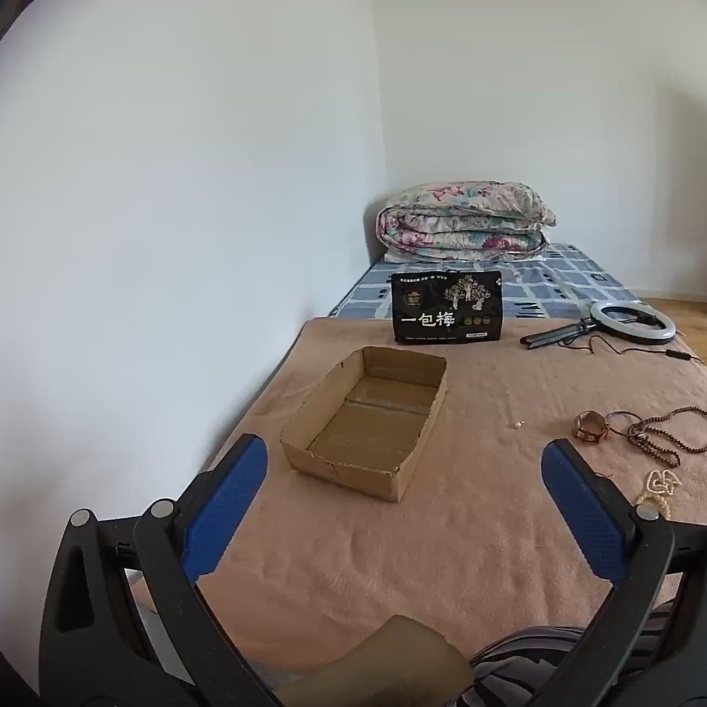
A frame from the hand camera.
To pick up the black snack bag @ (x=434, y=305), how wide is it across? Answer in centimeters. 14.9 cm
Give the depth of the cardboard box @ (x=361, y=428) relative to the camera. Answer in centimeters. 49.0 cm
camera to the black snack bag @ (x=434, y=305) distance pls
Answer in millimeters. 688 mm
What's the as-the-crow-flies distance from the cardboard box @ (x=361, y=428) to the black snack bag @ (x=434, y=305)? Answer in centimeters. 31.2 cm
